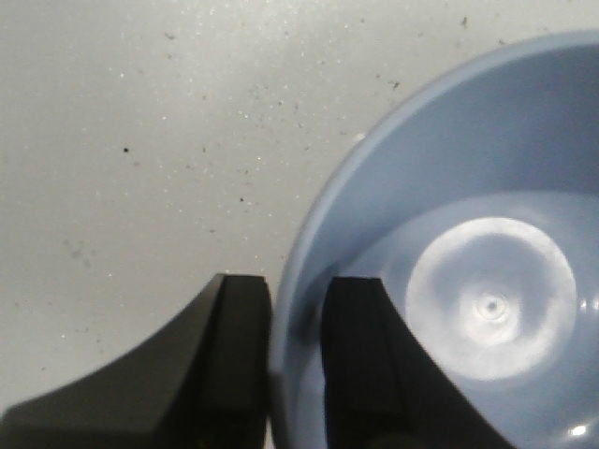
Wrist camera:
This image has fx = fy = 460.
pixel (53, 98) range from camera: 0.146 m
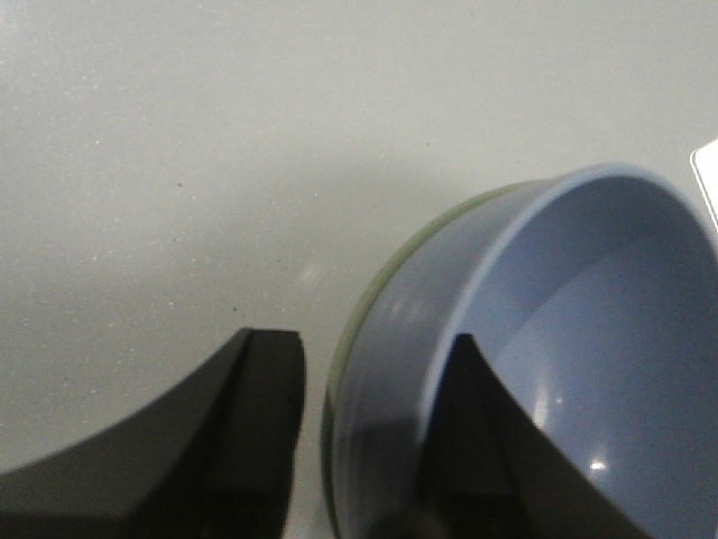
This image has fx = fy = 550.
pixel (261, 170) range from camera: 0.189 m
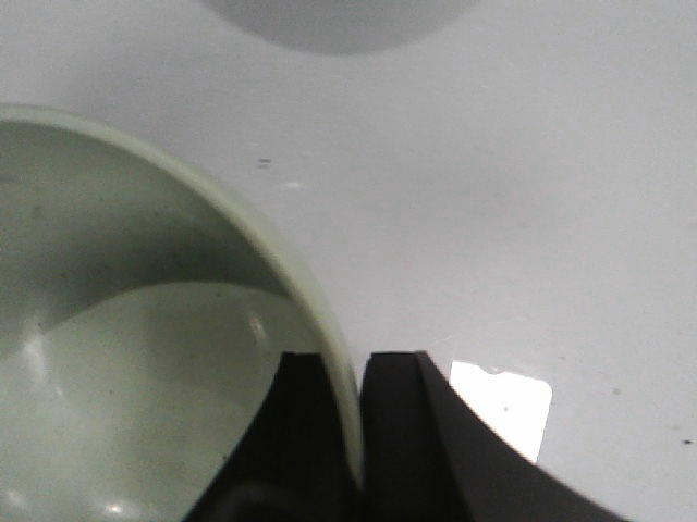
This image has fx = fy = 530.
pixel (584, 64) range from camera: 0.212 m
